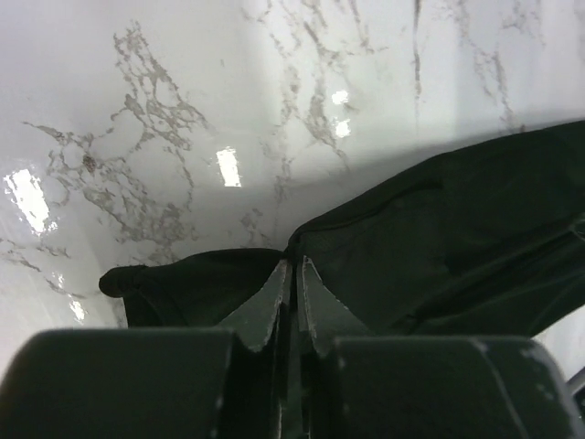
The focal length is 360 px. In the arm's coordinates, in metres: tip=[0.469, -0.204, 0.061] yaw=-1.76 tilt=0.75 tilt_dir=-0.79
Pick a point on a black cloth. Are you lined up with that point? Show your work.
Black cloth: at (466, 244)
Where the gripper would land if lowered vertically: (251, 233)
Error right in the picture ≈ 0.172 m
Error up in the picture ≈ -0.034 m
Picture right, in the arm's axes = (cos(yaw), sin(yaw)) = (cos(-1.76), sin(-1.76)) = (-0.188, -0.982)
Picture up, in the arm's axes = (-sin(yaw), cos(yaw)) = (0.982, -0.188)
Move = error right * picture right + error up * picture up = 0.172 * (-0.188, -0.982) + (-0.034) * (0.982, -0.188) = (-0.066, -0.163) m
Goal = tip + move = (0.469, -0.204) + (-0.066, -0.163) = (0.403, -0.367) m
Distance to move = sqrt((-0.066)^2 + (-0.163)^2) = 0.176 m
Lined up (within 0.02 m)? 0.176 >= 0.02, so no
